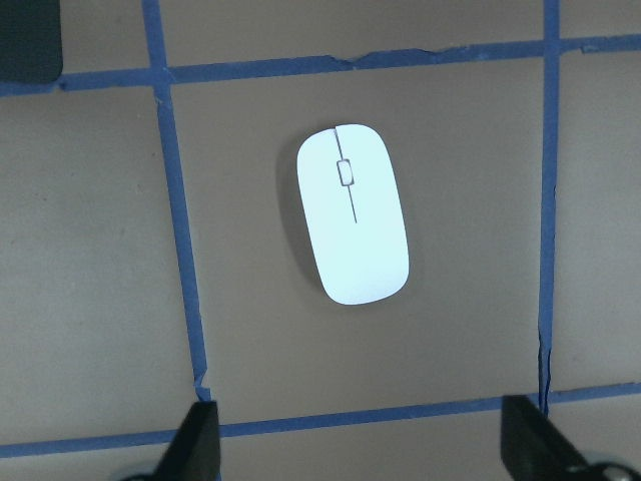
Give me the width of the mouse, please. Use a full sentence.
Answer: The width of the mouse is 58 mm.
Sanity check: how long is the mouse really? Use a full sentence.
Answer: The span of the mouse along its longest direction is 113 mm.
